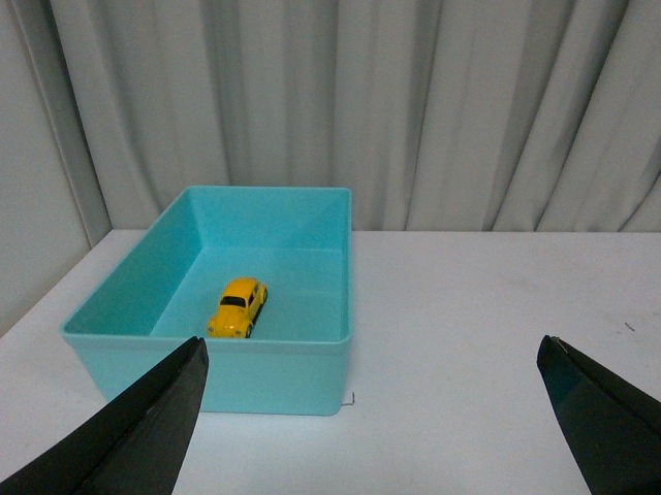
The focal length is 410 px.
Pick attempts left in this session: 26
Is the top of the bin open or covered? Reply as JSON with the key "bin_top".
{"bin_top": "open"}

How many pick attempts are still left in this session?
There are 26 pick attempts left in this session.

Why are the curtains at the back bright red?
The curtains at the back aren't red; they're a pale grey.

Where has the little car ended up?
The little car is inside the turquoise bin.

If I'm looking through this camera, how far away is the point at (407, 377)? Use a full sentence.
From the lens, the point at (407, 377) is about 42.8 cm away.

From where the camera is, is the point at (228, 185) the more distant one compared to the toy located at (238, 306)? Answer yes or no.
yes

